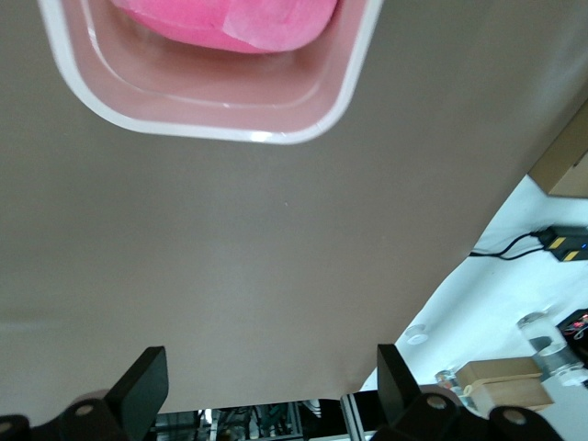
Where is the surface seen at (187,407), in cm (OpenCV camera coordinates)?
(-32.9, 56.5, 107.3)

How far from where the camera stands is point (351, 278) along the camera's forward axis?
75.7cm

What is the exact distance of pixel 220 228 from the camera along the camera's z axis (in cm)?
59.2

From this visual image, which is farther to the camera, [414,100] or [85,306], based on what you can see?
[85,306]

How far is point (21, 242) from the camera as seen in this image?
54.3 centimetres

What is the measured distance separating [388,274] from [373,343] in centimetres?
30.9

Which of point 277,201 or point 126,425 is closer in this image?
point 126,425

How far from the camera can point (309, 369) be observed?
1035mm

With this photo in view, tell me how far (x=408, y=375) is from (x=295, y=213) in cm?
48.5

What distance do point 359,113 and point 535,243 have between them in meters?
0.573

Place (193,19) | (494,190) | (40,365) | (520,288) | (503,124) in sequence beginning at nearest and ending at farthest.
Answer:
(193,19) → (503,124) → (494,190) → (40,365) → (520,288)

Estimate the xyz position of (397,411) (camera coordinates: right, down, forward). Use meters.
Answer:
(0.034, 0.064, 0.119)

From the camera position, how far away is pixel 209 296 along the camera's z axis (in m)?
0.714

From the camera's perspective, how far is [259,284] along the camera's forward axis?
2.349ft

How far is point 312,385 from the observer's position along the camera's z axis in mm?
1114

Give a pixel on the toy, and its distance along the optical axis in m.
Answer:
(230, 23), 0.319 m

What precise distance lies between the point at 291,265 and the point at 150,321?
0.323 meters

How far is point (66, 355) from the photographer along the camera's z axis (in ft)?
2.536
